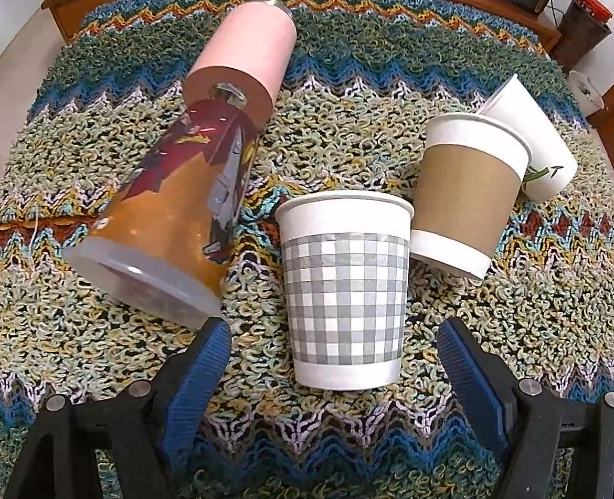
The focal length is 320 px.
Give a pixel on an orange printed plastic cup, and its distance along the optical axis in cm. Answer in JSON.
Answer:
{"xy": [173, 212], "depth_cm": 12.7}

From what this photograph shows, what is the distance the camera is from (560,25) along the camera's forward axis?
35.88 inches

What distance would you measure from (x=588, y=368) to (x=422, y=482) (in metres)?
0.168

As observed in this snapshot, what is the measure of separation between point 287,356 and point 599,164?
1.245 ft

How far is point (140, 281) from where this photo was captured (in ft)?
0.359

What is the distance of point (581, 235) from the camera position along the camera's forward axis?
214mm

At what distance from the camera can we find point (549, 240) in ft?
0.695

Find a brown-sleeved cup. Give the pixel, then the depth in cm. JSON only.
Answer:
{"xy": [469, 191], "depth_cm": 15.0}

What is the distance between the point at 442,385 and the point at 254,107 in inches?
8.39

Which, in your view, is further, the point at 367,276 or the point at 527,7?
the point at 527,7

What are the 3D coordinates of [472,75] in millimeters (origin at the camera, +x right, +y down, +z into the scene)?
(167, -178, 263)

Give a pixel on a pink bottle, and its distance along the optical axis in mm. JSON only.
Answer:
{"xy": [246, 54], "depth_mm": 173}

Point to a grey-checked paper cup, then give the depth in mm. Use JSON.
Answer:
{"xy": [347, 288], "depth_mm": 132}

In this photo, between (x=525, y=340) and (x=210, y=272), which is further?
(x=525, y=340)

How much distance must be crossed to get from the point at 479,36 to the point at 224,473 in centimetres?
49.3

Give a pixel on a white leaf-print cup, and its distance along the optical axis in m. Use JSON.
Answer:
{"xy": [535, 138], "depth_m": 0.173}

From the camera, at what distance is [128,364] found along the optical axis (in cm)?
17.1

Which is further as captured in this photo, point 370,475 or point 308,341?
point 370,475

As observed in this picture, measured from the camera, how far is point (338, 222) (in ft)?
0.440

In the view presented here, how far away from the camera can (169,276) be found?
0.373 feet

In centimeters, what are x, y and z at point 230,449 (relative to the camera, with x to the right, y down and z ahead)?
(-4.7, 11.9, 16.2)

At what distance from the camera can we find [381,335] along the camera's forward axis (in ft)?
0.433

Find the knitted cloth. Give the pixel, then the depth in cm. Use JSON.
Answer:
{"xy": [330, 464], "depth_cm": 16.2}
